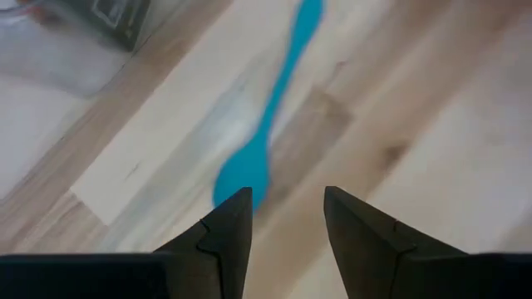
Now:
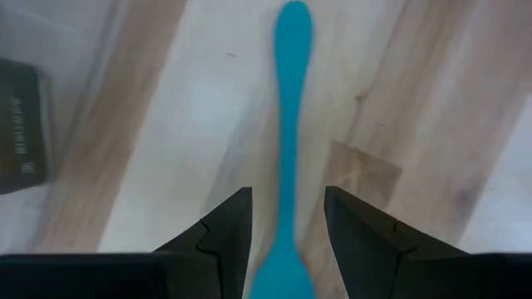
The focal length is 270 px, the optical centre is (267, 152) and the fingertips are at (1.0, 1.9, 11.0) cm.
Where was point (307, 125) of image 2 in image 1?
[301, 69]
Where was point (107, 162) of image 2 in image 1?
[170, 54]
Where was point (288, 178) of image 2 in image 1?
[277, 98]
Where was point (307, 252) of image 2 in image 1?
[274, 152]
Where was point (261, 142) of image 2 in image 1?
[268, 71]
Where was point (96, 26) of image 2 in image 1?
out of view
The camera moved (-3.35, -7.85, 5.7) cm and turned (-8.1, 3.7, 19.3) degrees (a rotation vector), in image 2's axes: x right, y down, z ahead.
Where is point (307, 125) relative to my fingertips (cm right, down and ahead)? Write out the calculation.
In image 1: (301, 69)
Lens distortion: small
With the camera's turn undone = (301, 69) rotated by (8.1, -3.7, -19.3) degrees = (248, 22)
Shift in y = 22 - 125 = -103 px
Pixels from centre = 22 - 152 = -130 px
Depth = (focal length * move down - pixels from centre * move ahead) / shift = (270 * (-7.85) - (-130) * 5.7) / (-103) = (-2119.5 - (-741)) / (-103) = -1378.5 / (-103) = 13.4 cm
Right of the camera = (x - centre x) * depth / focal length = (307 - 267) * 13.4 / 270 = 2.0 cm
Down from the camera = (y - centre y) * depth / focal length = (125 - 152) * 13.4 / 270 = -1.3 cm
Offset = (right, down, depth) - fingertips = (2.0, -1.3, 13.4) - (1.0, 1.9, 11.0) = (1.0, -3.2, 2.4) cm
Would closing now pinch that exact spot? no
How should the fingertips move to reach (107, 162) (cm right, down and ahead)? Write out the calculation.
In image 1: (170, 54)
Lens distortion: small
With the camera's turn undone = (170, 54) rotated by (8.1, -3.7, -19.3) degrees = (108, 50)
Shift in y = 50 - 162 = -112 px
Pixels from centre = 50 - 152 = -102 px
Depth = (focal length * move down - pixels from centre * move ahead) / shift = (270 * (-7.85) - (-102) * 5.7) / (-112) = (-2119.5 - (-581.4)) / (-112) = -1538.1 / (-112) = 13.7 cm
Right of the camera = (x - centre x) * depth / focal length = (107 - 267) * 13.7 / 270 = -8.1 cm
Down from the camera = (y - centre y) * depth / focal length = (162 - 152) * 13.7 / 270 = 0.5 cm
Offset = (right, down, depth) - fingertips = (-8.1, 0.5, 13.7) - (1.0, 1.9, 11.0) = (-9.1, -1.4, 2.7) cm
Would closing now pinch that exact spot? no
